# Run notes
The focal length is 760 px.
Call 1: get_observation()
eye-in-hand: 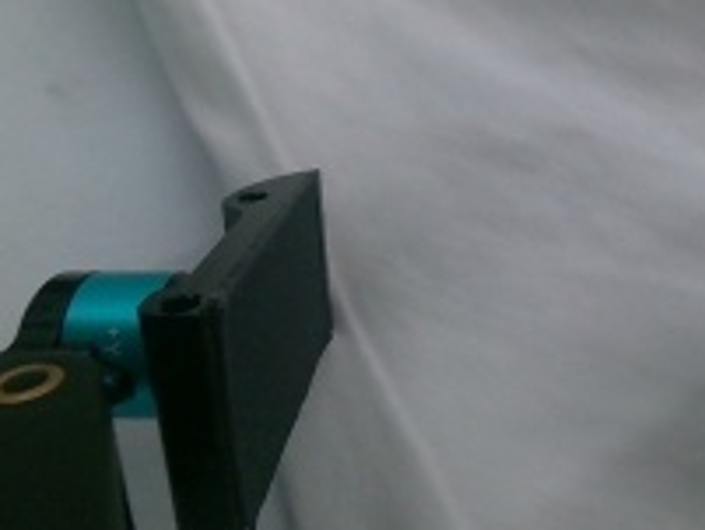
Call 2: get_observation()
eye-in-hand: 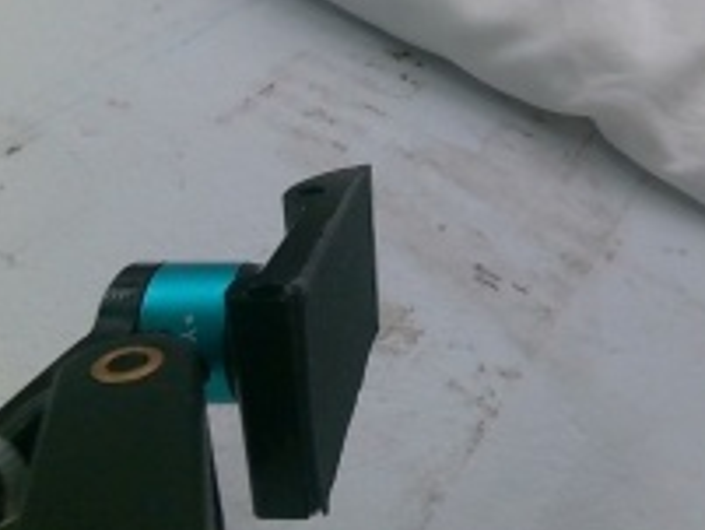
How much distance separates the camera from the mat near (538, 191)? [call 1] Close to 121 mm.
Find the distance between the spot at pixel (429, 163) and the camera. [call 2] Around 231 mm.
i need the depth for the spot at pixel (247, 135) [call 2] It's roughly 237 mm from the lens.
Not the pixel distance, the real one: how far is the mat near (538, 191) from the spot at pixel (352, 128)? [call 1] Approximately 32 mm.
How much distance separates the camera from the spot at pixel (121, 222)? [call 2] Its depth is about 212 mm.
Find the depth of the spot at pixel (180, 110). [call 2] Looks like 244 mm.
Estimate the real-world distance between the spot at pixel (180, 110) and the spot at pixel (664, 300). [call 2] Roughly 155 mm.
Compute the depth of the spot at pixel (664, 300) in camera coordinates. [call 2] Close to 198 mm.
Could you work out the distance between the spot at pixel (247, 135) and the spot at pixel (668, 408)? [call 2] ~144 mm
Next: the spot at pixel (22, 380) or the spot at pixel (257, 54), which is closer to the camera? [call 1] Pretty sure it's the spot at pixel (22, 380).
